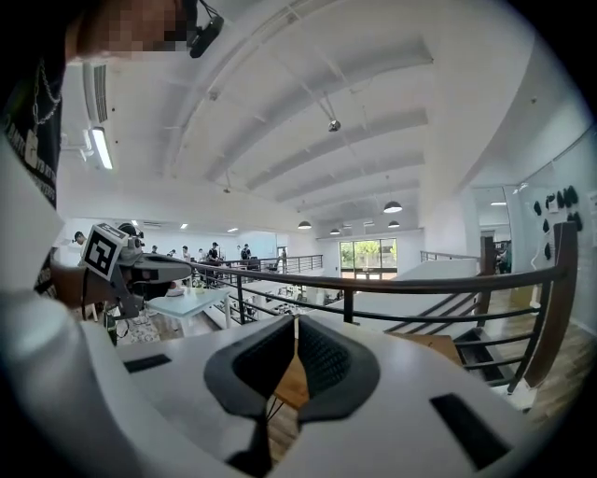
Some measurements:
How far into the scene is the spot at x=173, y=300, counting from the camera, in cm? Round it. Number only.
114

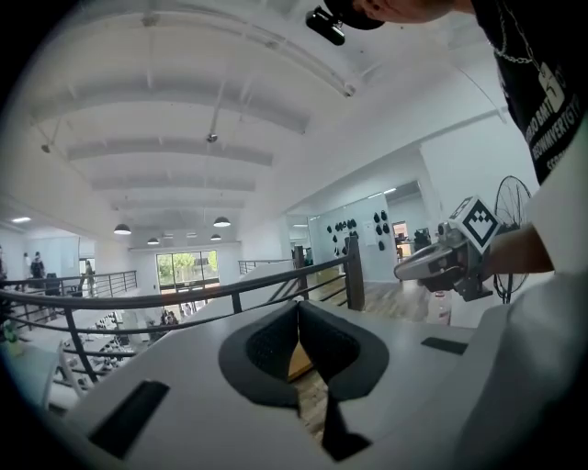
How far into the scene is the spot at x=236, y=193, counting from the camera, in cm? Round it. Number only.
506

